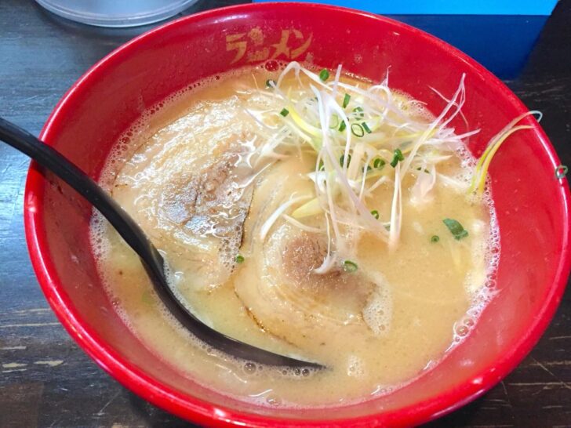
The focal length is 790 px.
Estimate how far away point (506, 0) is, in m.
0.403
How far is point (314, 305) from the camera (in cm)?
28.6
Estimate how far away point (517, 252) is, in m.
0.295
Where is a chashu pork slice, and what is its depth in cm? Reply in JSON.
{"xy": [296, 280], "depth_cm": 29.1}
